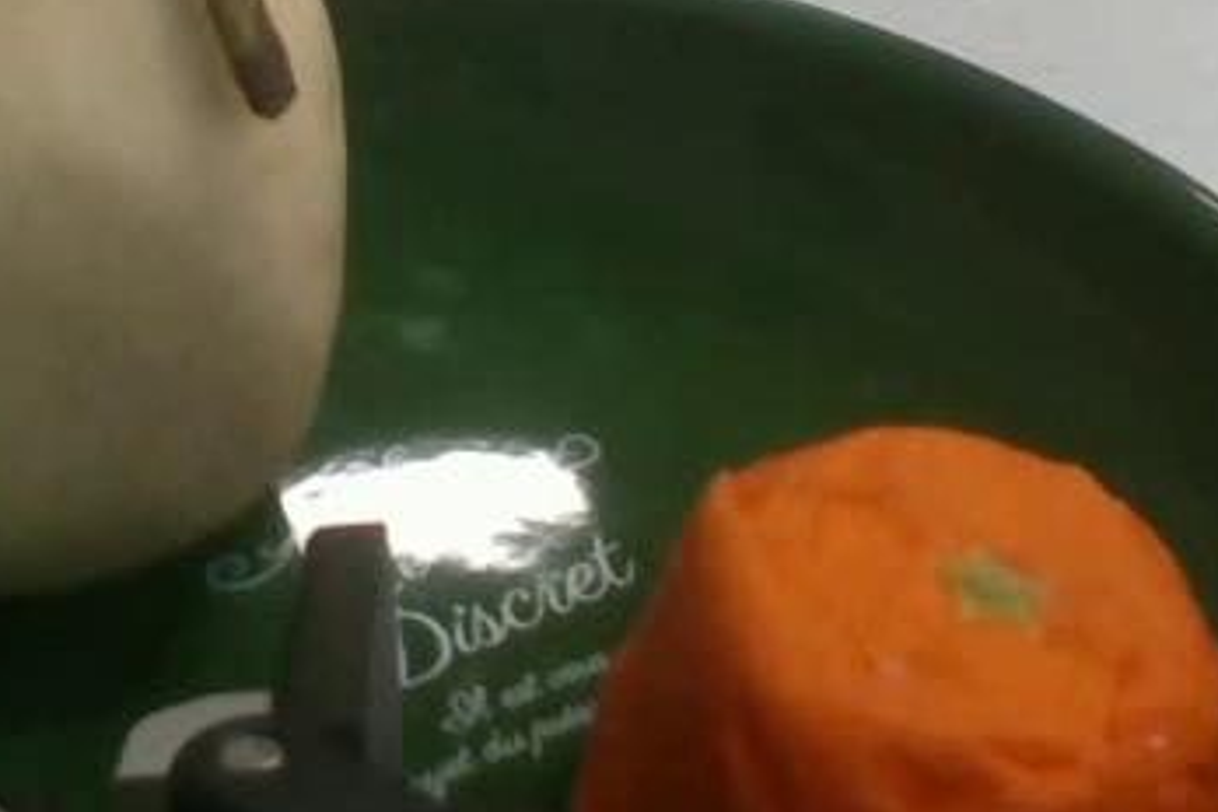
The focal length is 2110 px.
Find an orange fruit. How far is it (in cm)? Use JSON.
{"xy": [925, 666], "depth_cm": 17.3}
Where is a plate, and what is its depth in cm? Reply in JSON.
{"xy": [841, 239], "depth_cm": 29.2}
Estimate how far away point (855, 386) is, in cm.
28.1
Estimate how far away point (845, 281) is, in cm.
28.9
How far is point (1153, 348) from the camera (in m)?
0.266
